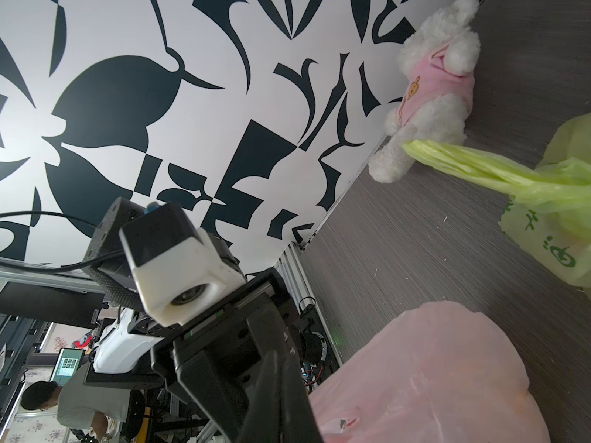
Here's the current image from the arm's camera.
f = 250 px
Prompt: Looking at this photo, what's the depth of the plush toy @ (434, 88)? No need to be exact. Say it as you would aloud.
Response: four hundred twenty millimetres

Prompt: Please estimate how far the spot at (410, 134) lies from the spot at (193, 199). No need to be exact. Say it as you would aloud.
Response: five hundred two millimetres

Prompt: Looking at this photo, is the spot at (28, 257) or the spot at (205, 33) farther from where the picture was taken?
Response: the spot at (28, 257)

